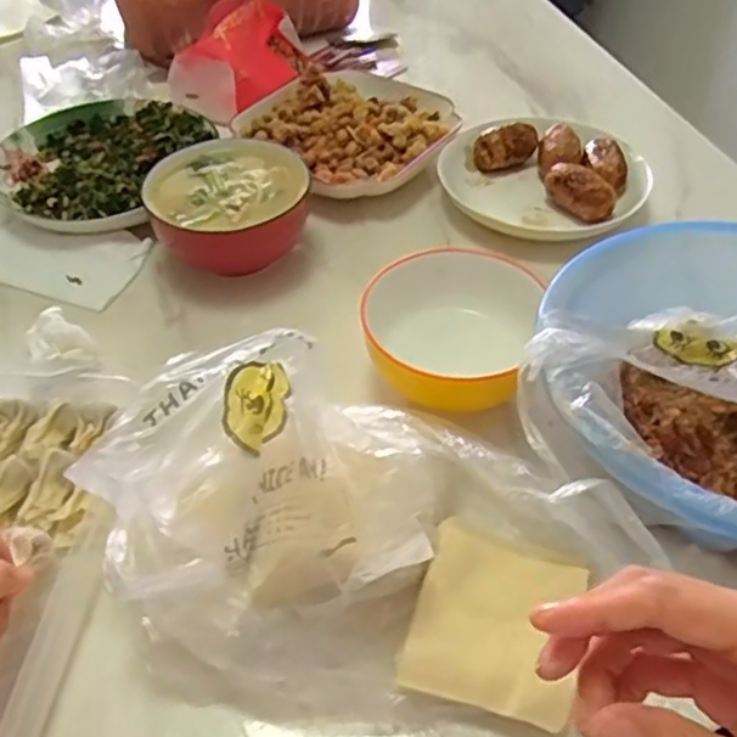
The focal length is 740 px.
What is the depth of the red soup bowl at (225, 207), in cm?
60.8
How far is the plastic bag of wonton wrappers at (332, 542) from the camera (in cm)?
37.0
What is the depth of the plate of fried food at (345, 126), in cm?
71.9
